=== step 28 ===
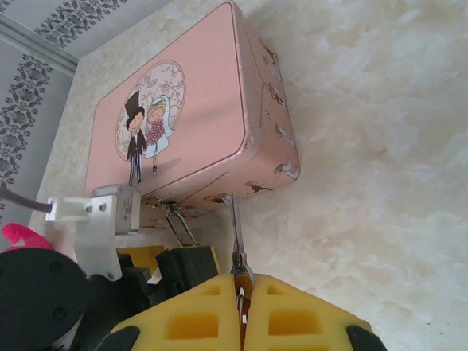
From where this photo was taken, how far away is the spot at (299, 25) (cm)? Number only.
35.4
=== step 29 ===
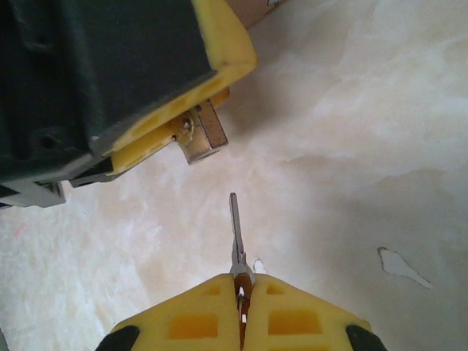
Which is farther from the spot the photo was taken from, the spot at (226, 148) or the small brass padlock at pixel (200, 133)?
spot at (226, 148)
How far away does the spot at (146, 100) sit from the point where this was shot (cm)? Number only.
7.6
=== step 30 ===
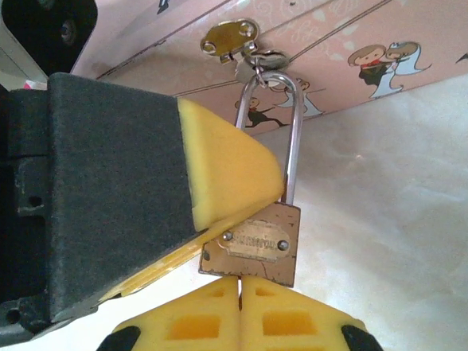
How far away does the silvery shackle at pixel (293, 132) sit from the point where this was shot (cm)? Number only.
11.1
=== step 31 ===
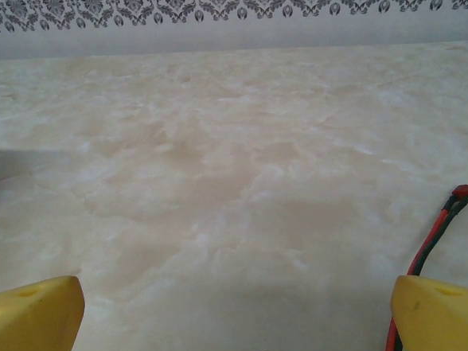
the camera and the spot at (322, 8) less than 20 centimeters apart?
No
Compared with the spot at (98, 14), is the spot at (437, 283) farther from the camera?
No
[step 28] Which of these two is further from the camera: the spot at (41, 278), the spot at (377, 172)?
spot at (377, 172)
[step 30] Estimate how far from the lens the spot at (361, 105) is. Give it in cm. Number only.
15.5
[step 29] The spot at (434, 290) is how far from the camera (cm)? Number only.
8.6
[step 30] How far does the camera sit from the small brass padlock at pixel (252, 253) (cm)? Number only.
9.4
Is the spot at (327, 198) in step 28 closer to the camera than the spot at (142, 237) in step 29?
No
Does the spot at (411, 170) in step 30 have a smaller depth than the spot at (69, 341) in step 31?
No
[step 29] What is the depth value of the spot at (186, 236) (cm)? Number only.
16.3
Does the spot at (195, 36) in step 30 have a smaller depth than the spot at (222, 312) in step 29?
No
